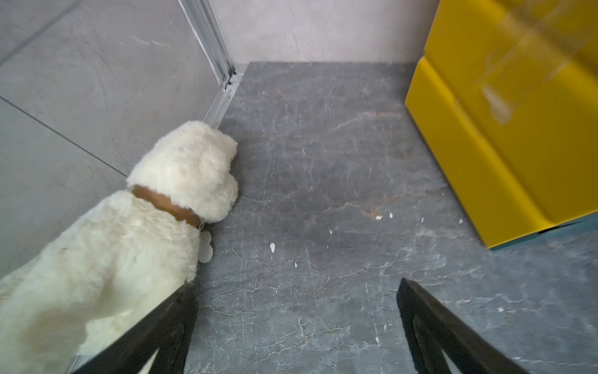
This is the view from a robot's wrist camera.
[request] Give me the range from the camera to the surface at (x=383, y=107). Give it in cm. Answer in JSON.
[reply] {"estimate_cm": 32}
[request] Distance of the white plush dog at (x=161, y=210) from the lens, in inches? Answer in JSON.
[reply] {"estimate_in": 8}
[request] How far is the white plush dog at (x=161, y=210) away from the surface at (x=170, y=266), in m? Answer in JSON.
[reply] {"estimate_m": 0.05}
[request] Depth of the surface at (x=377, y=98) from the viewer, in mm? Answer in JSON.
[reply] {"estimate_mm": 330}
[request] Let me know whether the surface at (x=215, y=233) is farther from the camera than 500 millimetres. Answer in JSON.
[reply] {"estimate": false}
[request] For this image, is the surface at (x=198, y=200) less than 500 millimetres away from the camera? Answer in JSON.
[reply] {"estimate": true}
